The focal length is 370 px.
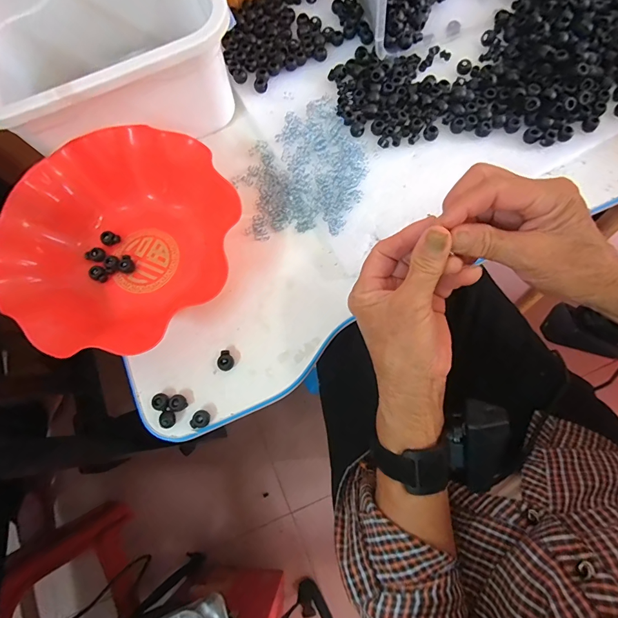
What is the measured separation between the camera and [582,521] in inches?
11.76

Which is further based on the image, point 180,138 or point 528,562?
point 180,138

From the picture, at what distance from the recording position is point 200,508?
0.937 m

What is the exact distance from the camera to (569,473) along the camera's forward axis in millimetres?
339

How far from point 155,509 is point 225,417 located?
2.532 feet

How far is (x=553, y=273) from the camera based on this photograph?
246 millimetres

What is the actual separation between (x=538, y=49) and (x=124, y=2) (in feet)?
1.505

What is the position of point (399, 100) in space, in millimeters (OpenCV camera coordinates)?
(101, -231, 410)

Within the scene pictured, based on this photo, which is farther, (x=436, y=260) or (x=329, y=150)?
(x=329, y=150)

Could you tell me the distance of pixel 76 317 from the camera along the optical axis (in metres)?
0.359

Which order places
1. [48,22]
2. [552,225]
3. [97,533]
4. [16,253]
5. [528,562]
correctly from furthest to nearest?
[97,533] > [48,22] > [16,253] > [528,562] > [552,225]

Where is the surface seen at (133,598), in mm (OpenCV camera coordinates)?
(-371, 615, 783)

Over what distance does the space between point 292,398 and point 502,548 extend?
0.669 m

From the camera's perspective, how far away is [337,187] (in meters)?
0.391

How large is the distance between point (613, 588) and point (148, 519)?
3.167 ft

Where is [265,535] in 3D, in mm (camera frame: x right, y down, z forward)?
(-104, 543, 885)

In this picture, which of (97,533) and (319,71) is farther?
(97,533)

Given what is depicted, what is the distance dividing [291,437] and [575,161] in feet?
2.646

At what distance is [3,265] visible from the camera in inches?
13.60

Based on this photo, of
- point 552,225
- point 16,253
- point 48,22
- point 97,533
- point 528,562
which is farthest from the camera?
point 97,533

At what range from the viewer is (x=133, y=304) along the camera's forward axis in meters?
0.379

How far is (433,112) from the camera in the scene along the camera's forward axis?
406mm

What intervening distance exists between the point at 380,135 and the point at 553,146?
181 millimetres
